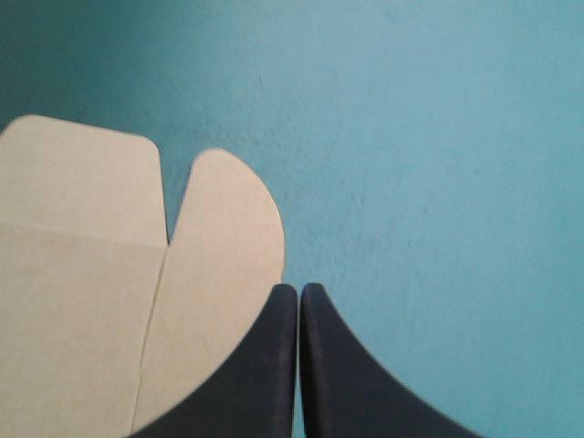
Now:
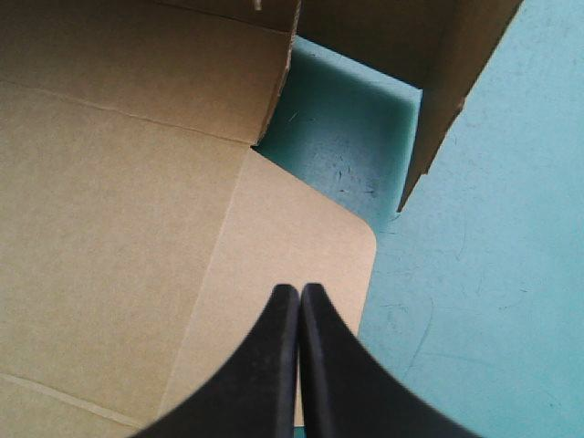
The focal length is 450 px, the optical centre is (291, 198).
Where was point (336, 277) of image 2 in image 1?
out of view
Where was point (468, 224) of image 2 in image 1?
out of view
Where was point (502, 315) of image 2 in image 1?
out of view
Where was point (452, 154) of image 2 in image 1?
hidden
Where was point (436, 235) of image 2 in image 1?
out of view
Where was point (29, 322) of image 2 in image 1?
out of view
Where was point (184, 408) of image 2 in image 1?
on the gripper
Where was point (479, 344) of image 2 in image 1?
out of view
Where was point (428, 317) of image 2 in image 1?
out of view
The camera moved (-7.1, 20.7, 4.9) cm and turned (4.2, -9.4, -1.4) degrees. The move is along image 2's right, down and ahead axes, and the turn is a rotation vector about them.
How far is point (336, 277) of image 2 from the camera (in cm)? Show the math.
In image 1: out of view, so can't triangulate
Estimated depth ≈ 27.6 cm
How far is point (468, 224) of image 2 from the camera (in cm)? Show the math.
In image 1: out of view, so can't triangulate
Estimated depth ≈ 29.2 cm
